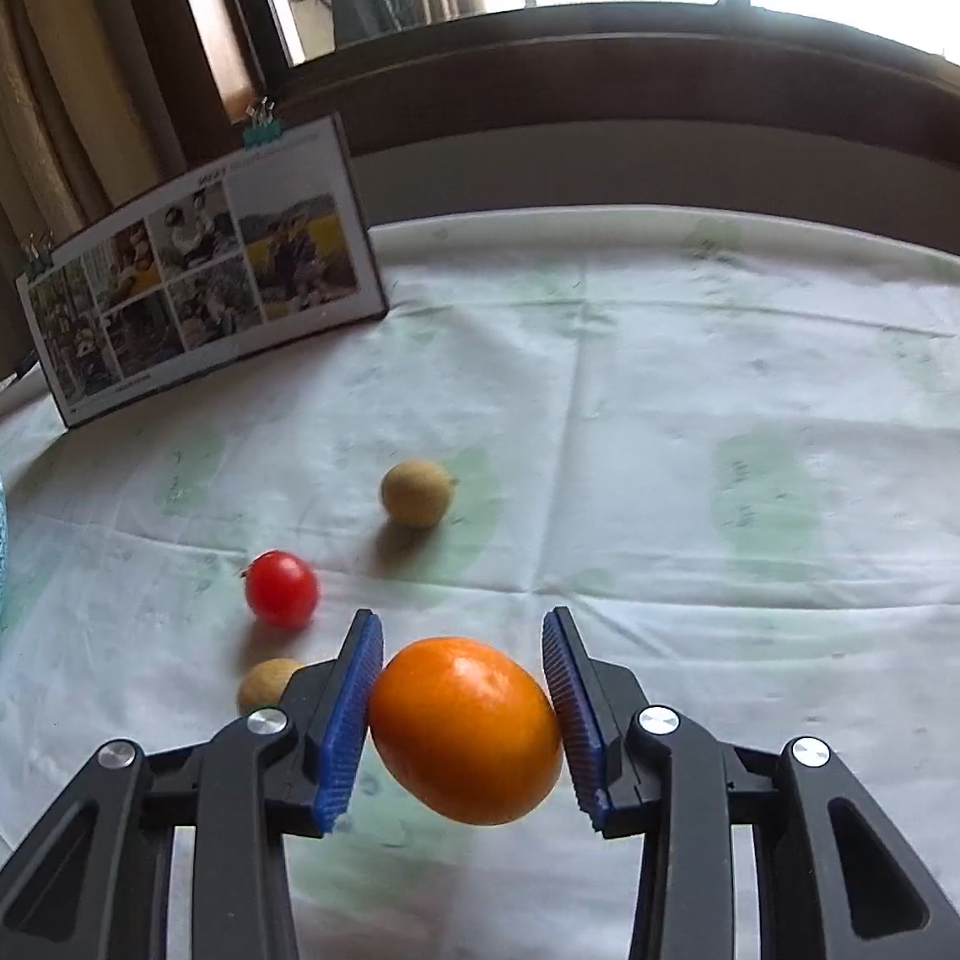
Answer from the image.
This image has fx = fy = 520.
Question: Given a 50mm finger opening, is the tan fruit at [417, 487] narrow enough?
1: No
2: Yes
Answer: 2

Question: Hey, the place where the tan fruit at [417, 487] is: how would the red cherry tomato at [282, 582] have to move to get there, in the camera's left/right, up/down and forward/back?
1: 45mm to the right, 32mm up and 18mm forward
2: 45mm to the left, 32mm down and 18mm forward
3: 45mm to the right, 32mm down and 18mm forward
4: 45mm to the left, 32mm up and 18mm forward
Answer: 1

